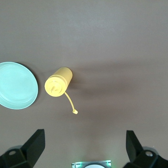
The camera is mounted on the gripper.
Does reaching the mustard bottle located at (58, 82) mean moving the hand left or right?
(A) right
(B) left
B
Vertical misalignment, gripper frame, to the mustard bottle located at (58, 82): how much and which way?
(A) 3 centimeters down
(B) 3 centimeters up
B
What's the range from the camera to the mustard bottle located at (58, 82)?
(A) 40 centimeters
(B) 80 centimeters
A
